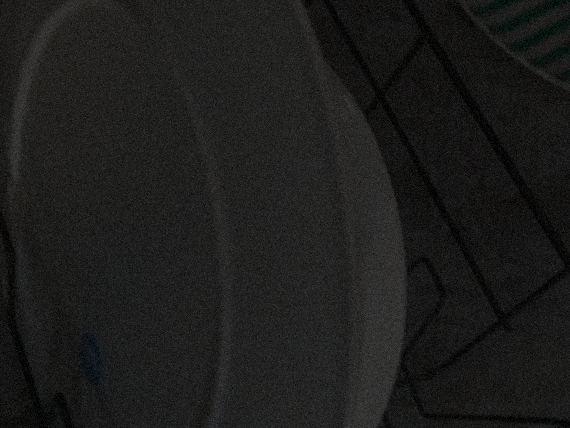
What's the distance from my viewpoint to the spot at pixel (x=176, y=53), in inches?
8.1
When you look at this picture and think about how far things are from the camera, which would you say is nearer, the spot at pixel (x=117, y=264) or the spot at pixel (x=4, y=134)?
spot at pixel (x=117, y=264)
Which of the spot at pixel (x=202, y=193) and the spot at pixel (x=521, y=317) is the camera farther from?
spot at pixel (x=521, y=317)
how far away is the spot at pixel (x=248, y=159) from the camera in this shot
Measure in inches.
7.2
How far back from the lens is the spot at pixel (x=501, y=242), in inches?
18.7
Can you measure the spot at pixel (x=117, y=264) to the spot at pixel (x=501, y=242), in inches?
11.7
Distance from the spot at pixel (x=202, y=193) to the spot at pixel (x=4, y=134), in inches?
5.9
